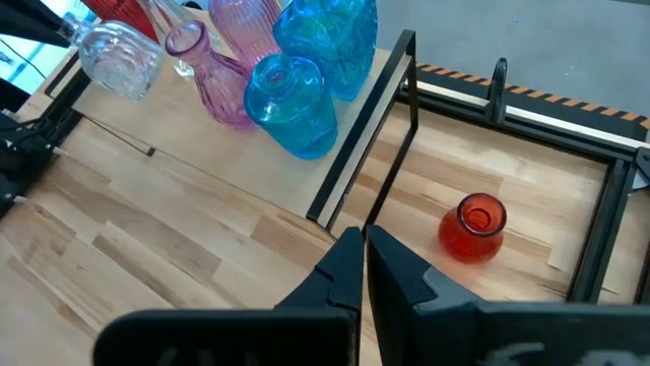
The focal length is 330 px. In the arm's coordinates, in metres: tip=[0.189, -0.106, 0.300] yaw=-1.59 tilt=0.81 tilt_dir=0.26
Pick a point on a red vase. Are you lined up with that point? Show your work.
Red vase: at (470, 230)
Spot straight below the gripper: (416, 302)
Error right in the picture: about 0.060 m
Error up in the picture: about 0.056 m
Picture right, in the arm's axes = (cos(yaw), sin(yaw)) = (cos(-1.59), sin(-1.59)) = (-0.019, -1.000)
Picture up, in the arm's axes = (-sin(yaw), cos(yaw)) = (1.000, -0.019)
Move = error right * picture right + error up * picture up = 0.060 * (-0.019, -1.000) + 0.056 * (1.000, -0.019) = (0.055, -0.061) m
New position = tip + move = (0.189, -0.106) + (0.055, -0.061) = (0.244, -0.167) m
Length of the move = sqrt(0.055^2 + (-0.061)^2) = 0.082 m
Lined up (within 0.02 m)? 0.082 >= 0.02, so no
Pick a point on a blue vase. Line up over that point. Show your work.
Blue vase: at (287, 100)
Spot straight below the gripper: (416, 302)
Error right in the picture: about -0.068 m
Error up in the picture: about 0.128 m
Picture right, in the arm's axes = (cos(yaw), sin(yaw)) = (cos(-1.59), sin(-1.59)) = (-0.019, -1.000)
Picture up, in the arm's axes = (-sin(yaw), cos(yaw)) = (1.000, -0.019)
Move = error right * picture right + error up * picture up = -0.068 * (-0.019, -1.000) + 0.128 * (1.000, -0.019) = (0.129, 0.066) m
New position = tip + move = (0.189, -0.106) + (0.129, 0.066) = (0.318, -0.040) m
Length of the move = sqrt(0.129^2 + 0.066^2) = 0.145 m
Lined up already (within 0.02 m)? 0.145 >= 0.02, so no
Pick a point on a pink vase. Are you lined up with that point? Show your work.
Pink vase: at (221, 75)
Spot straight below the gripper: (416, 302)
Error right in the picture: about -0.139 m
Error up in the picture: about 0.178 m
Picture right, in the arm's axes = (cos(yaw), sin(yaw)) = (cos(-1.59), sin(-1.59)) = (-0.019, -1.000)
Picture up, in the arm's axes = (-sin(yaw), cos(yaw)) = (1.000, -0.019)
Move = error right * picture right + error up * picture up = -0.139 * (-0.019, -1.000) + 0.178 * (1.000, -0.019) = (0.181, 0.136) m
New position = tip + move = (0.189, -0.106) + (0.181, 0.136) = (0.370, 0.030) m
Length of the move = sqrt(0.181^2 + 0.136^2) = 0.226 m
Lined up (within 0.02 m)? 0.226 >= 0.02, so no
